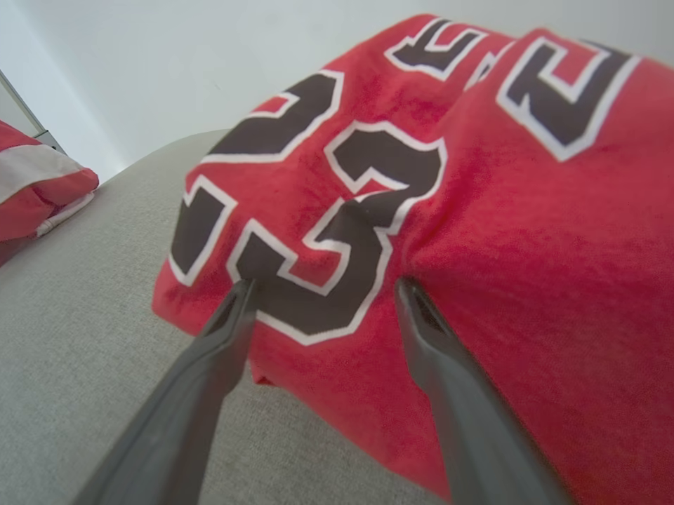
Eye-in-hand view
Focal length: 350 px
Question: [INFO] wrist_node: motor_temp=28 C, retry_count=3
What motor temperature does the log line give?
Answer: The log line gives a motor temperature of 28 C.

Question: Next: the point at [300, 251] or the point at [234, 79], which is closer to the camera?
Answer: point at [300, 251]

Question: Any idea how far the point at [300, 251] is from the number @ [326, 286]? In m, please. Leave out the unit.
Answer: 0.013

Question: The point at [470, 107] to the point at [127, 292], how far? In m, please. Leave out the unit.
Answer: 0.234

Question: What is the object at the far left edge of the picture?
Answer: It is a piece of red and white fabric, only partly in view.

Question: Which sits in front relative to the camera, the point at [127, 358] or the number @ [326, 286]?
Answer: number @ [326, 286]

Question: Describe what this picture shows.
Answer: Two dark gripper fingers reach toward a crumpled red cloth with black, white-outlined characters on it, lying on a grey surface in front of a pale wall.

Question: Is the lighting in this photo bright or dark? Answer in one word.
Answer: Bright

